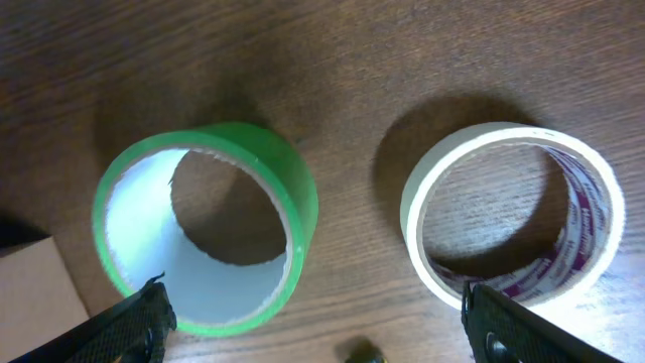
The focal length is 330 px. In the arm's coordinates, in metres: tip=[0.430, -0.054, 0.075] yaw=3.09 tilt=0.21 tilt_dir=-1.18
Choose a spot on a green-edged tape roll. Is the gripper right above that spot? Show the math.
Green-edged tape roll: at (227, 296)
Going straight down, the gripper lands at: (334, 209)
Offset right in the picture ≈ -0.049 m
Offset up in the picture ≈ -0.037 m
Picture right, in the arm's axes = (cos(yaw), sin(yaw)) = (cos(3.09), sin(3.09)) = (-0.999, 0.052)
Picture up, in the arm's axes = (-sin(yaw), cos(yaw)) = (-0.052, -0.999)
Move = offset right × picture right + offset up × picture up = -0.049 × (-0.999, 0.052) + (-0.037) × (-0.052, -0.999) = (0.051, 0.034) m
New position = tip + move = (0.430, -0.054) + (0.051, 0.034) = (0.481, -0.020) m
Length of the move = √(0.051² + 0.034²) = 0.061 m
Lined up (within 0.02 m)? 0.061 ≥ 0.02, so no
